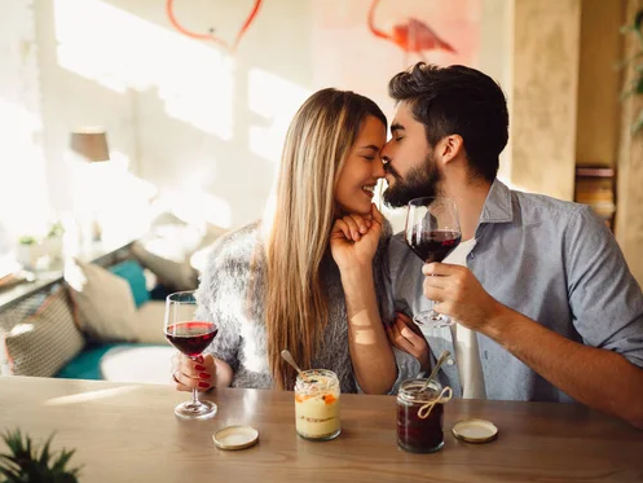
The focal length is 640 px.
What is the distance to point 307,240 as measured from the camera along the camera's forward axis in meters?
1.78

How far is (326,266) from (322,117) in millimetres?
430

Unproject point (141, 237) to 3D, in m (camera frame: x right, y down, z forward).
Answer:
(-1.28, -0.03, 4.56)

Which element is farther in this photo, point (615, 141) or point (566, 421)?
point (615, 141)

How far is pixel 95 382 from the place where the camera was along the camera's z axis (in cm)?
146

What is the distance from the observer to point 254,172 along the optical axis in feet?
16.6

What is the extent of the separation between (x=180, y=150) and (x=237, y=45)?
932 millimetres

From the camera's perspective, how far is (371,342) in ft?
5.54

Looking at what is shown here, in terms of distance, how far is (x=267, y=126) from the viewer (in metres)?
4.96

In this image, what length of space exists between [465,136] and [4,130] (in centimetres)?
419

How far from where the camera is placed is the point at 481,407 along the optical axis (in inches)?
50.7

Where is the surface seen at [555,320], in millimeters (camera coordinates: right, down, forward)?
(593, 200, 1622)

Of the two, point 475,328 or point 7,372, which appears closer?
point 475,328

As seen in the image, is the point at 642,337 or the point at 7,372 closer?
the point at 642,337

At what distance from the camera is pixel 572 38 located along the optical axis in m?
3.83

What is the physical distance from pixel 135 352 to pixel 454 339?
2.15 m

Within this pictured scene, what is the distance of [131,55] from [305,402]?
14.8 ft

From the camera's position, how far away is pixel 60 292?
3338mm

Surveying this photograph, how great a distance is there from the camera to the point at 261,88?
492 centimetres

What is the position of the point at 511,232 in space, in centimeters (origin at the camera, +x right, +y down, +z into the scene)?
(50, -2, 168)

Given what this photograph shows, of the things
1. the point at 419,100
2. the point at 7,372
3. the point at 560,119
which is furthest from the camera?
the point at 560,119

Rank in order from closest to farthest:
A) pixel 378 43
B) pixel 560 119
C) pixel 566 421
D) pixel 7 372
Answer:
pixel 566 421 < pixel 7 372 < pixel 560 119 < pixel 378 43

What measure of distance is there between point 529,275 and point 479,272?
0.44 feet
